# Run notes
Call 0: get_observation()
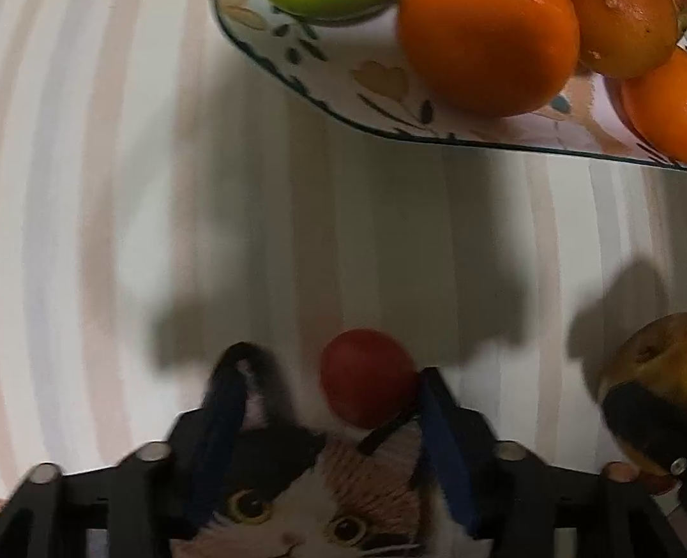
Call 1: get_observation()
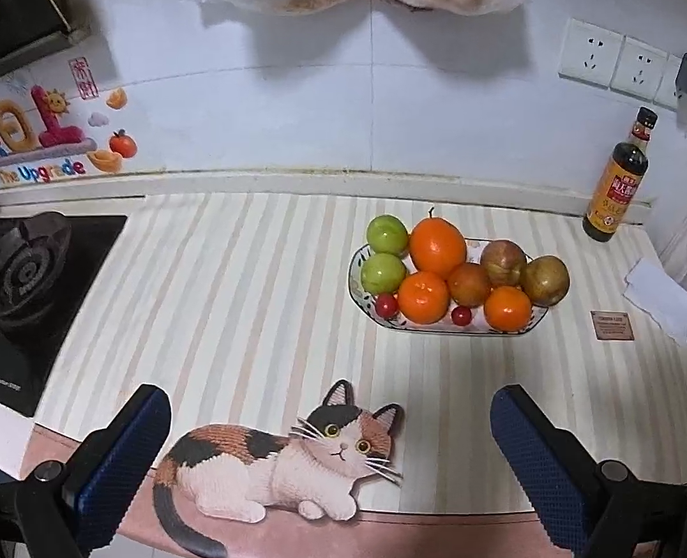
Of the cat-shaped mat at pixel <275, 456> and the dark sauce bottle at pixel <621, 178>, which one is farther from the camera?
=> dark sauce bottle
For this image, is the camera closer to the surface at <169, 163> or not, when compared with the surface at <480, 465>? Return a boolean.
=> False
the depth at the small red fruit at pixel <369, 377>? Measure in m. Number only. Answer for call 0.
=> 0.119
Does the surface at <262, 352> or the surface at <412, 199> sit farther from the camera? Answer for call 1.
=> surface at <412, 199>
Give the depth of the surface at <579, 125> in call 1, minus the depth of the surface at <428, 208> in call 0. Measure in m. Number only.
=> 0.350
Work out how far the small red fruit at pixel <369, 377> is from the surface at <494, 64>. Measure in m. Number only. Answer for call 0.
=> 0.102
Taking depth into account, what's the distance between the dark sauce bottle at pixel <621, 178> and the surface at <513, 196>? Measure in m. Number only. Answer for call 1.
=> 0.192
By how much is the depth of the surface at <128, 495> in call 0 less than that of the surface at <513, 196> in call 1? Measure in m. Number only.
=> 0.554
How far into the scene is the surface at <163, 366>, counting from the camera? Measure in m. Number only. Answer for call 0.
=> 0.131
